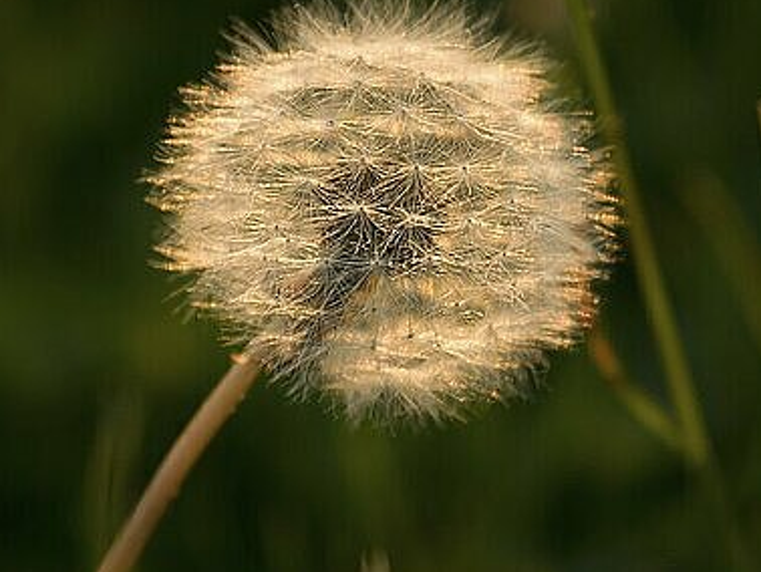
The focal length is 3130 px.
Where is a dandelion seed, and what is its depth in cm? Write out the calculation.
Pixel: (385, 206)
Edge pixels: (184, 109), (594, 303)
Size in the image = √((594 - 184)² + (303 - 109)²) = 454 px
Physical size ≈ 4.3 cm
Distance from the camera = focal length · physical size / size in the image = 3130 · 4.3 / 454 = 29.6 cm
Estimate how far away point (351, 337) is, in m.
0.289
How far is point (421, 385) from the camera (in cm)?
29.4
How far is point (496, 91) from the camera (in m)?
0.305
